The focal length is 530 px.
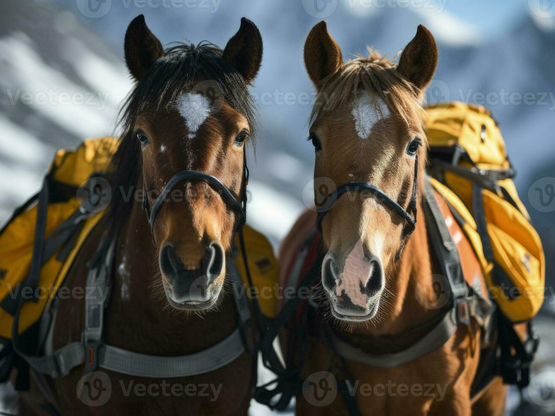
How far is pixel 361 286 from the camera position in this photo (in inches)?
69.5

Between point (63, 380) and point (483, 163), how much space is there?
2735mm

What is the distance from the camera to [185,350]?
7.30ft

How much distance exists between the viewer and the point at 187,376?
2.20 m

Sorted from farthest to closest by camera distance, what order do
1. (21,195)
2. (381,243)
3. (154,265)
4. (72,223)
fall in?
(21,195) > (72,223) > (154,265) > (381,243)

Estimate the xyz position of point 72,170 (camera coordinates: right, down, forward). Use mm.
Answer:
(-1182, -215, 3126)

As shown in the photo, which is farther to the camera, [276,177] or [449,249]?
[276,177]

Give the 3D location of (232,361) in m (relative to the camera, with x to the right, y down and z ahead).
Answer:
(-0.19, 0.66, 2.30)

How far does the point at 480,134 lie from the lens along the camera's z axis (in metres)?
3.48

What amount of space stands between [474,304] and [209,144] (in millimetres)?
1489

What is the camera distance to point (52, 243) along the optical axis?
2828 millimetres

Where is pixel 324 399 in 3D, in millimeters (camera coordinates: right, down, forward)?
(217, 879, 2449)

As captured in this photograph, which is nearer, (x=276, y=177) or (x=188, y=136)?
(x=188, y=136)

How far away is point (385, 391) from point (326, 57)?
4.87 ft

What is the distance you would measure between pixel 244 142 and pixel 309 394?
4.03 feet

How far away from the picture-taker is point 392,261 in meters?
2.13

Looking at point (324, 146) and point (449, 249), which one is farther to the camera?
point (449, 249)

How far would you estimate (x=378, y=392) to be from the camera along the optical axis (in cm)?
233

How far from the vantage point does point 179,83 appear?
81.4 inches

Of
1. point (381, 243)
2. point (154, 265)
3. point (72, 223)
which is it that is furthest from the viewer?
point (72, 223)

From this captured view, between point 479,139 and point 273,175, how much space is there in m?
4.18

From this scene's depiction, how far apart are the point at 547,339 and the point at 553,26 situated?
4128 mm

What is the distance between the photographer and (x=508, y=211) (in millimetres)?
3106
